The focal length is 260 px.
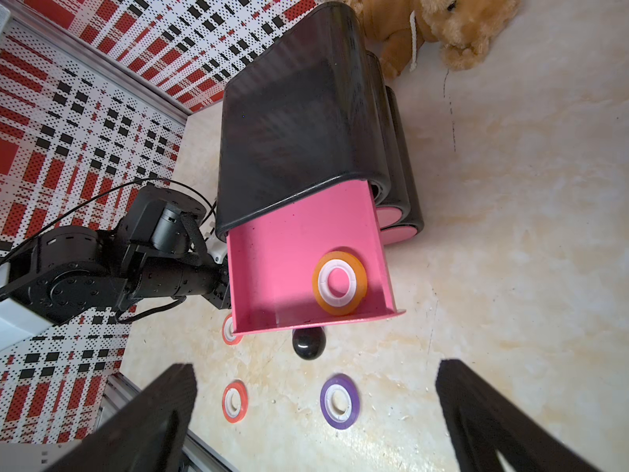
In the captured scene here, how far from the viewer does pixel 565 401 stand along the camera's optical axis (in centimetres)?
24.0

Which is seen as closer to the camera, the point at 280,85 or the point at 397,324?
the point at 280,85

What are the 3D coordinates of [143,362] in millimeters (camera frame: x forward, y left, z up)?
(634, 410, -283)

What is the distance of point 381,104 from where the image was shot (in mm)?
284

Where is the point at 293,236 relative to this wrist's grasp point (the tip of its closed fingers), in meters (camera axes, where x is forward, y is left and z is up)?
(0.193, 0.023, 0.049)

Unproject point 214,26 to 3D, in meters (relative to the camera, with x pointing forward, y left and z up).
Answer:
(0.577, 0.222, 0.434)

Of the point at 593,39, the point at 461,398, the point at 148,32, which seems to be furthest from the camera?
the point at 148,32

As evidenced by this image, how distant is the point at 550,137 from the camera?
11.52 inches

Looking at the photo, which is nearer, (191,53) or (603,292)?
(603,292)

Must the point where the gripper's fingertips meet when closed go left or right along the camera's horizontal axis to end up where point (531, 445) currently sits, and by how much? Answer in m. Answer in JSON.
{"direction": "right", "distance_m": 0.050}

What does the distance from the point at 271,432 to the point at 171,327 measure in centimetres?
34.7

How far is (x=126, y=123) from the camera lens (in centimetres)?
73.1

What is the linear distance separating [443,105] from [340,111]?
0.22m

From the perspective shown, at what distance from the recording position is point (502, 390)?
265mm

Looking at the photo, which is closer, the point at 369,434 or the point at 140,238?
the point at 140,238

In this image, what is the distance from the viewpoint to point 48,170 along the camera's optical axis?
0.61 meters

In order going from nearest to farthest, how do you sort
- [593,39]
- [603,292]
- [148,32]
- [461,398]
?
[461,398] < [603,292] < [593,39] < [148,32]

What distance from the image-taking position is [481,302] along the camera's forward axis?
0.29 meters

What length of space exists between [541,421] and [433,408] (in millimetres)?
92

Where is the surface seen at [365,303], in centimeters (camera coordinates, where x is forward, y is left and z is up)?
(23.8, -4.5, -5.6)

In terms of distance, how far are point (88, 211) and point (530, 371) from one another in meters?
0.90

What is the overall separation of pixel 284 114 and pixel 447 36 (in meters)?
0.25

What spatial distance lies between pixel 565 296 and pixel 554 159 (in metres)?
0.14

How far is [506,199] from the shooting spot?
0.30 meters

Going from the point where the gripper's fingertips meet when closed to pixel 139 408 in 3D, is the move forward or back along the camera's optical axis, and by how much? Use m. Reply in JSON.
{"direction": "back", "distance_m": 0.022}

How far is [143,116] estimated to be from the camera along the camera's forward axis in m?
0.76

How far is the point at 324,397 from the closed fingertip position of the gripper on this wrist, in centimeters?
30.8
